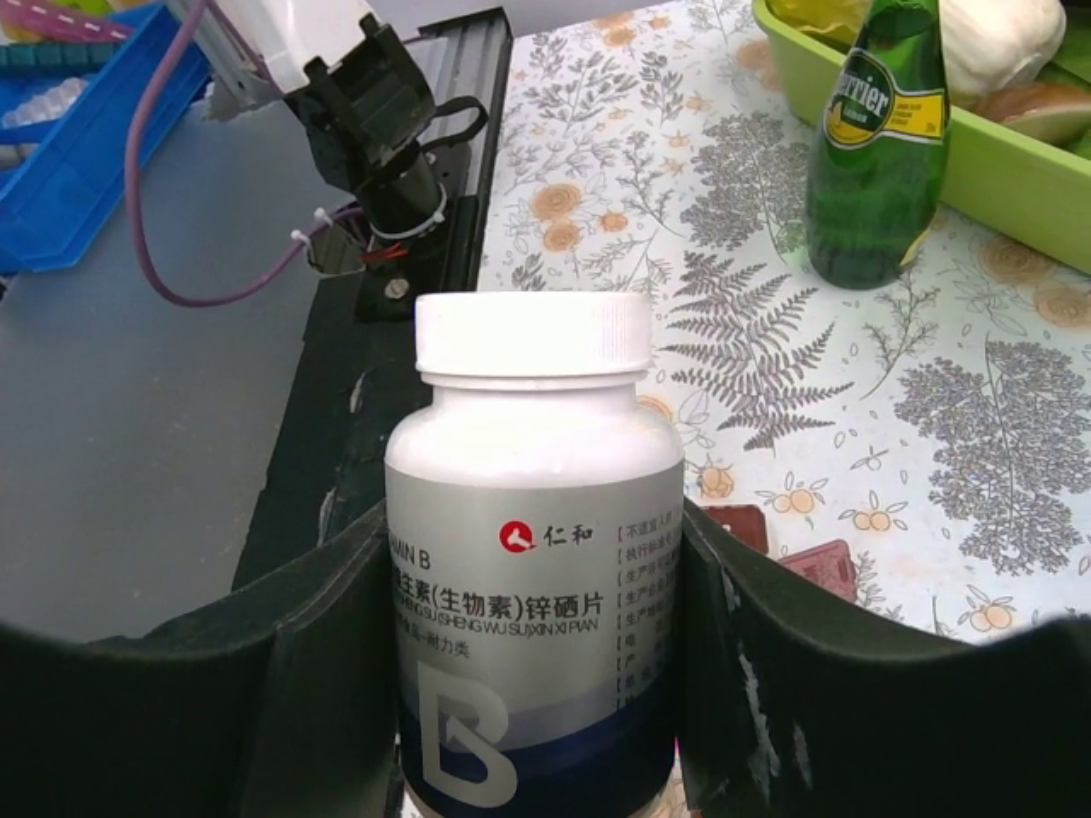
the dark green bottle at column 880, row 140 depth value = 32 cm.
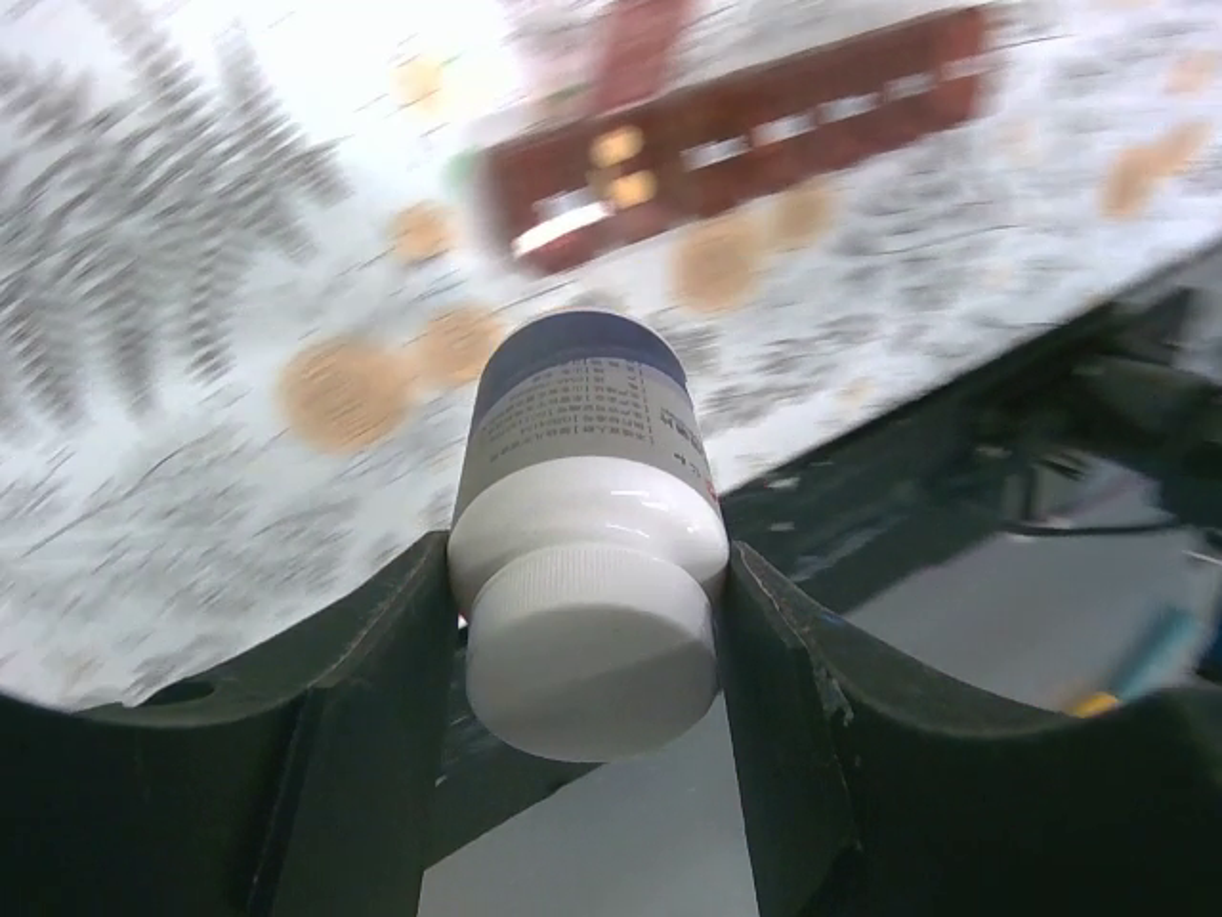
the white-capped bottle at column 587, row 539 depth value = 11 cm.
